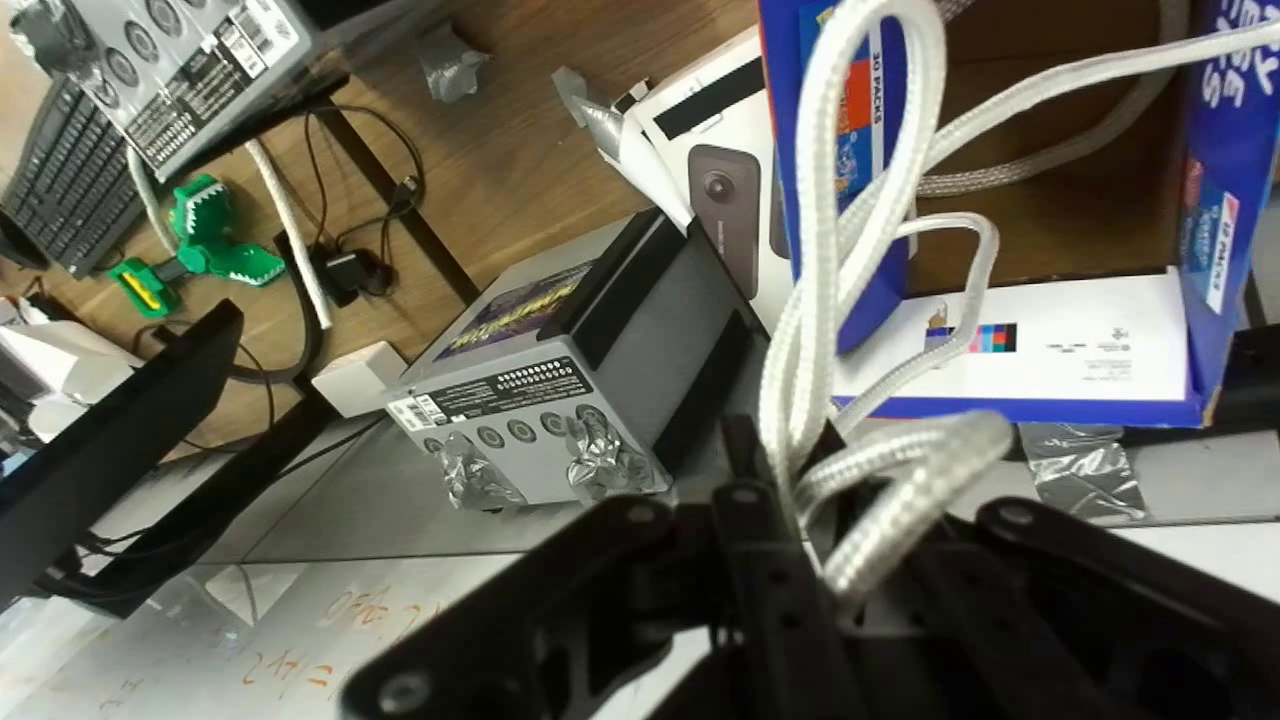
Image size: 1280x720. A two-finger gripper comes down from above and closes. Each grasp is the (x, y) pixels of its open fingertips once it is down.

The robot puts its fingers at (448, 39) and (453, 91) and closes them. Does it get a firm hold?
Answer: No

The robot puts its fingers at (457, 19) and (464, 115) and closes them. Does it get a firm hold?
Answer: Yes

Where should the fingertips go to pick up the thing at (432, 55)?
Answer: [[454, 111], [456, 21]]

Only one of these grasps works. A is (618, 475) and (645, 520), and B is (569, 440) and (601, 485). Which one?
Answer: B

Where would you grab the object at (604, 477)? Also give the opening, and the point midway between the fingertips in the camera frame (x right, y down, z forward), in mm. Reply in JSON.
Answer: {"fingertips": [[589, 434], [606, 490]], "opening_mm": 58, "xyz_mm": [-32, 72, 528]}

